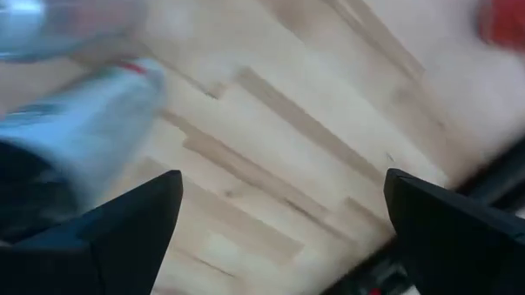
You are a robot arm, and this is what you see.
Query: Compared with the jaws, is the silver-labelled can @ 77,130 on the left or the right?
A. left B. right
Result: A
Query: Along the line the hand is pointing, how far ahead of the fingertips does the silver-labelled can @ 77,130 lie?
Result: 2.3 cm
